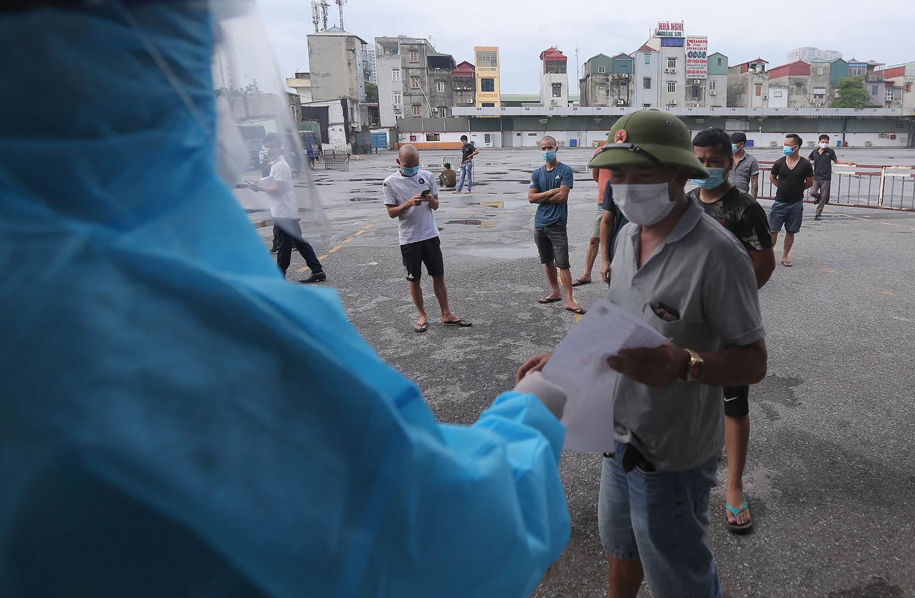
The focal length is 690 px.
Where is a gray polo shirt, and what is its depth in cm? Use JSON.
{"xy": [701, 328], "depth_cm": 181.8}
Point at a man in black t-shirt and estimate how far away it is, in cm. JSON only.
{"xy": [764, 263], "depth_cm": 296.8}
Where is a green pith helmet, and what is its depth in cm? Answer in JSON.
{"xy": [650, 144], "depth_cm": 185.8}
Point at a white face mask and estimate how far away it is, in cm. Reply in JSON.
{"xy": [643, 203], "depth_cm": 188.7}
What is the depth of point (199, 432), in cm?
85.2
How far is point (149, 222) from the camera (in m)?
0.897
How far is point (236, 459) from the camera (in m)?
0.865
